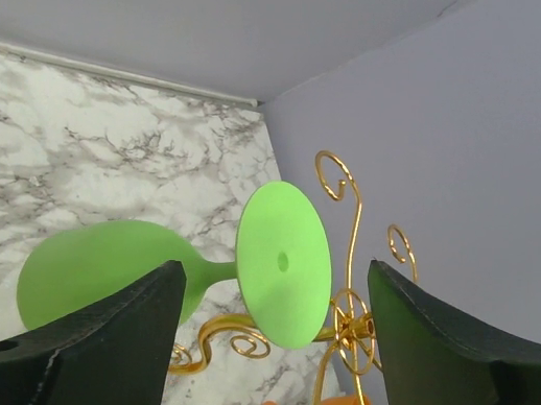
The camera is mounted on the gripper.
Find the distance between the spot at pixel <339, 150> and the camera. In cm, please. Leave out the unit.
85.2
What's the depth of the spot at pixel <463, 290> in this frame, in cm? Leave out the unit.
73.3
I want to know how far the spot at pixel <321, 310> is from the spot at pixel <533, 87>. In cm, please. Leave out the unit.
65.4
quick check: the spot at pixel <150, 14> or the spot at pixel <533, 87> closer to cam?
spot at pixel <150, 14>
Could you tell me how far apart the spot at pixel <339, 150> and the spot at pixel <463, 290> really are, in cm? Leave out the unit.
36.5
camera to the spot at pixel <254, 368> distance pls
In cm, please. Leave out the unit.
64.9
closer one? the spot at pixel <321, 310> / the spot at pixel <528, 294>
spot at pixel <321, 310>
